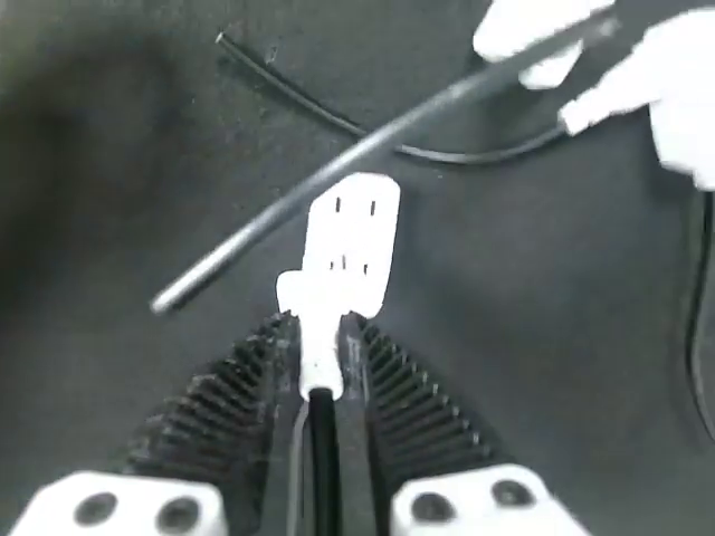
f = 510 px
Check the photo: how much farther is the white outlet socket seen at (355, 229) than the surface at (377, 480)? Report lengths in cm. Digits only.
8.3
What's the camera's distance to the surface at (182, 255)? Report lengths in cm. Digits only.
19.1
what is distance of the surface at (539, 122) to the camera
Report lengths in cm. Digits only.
18.3
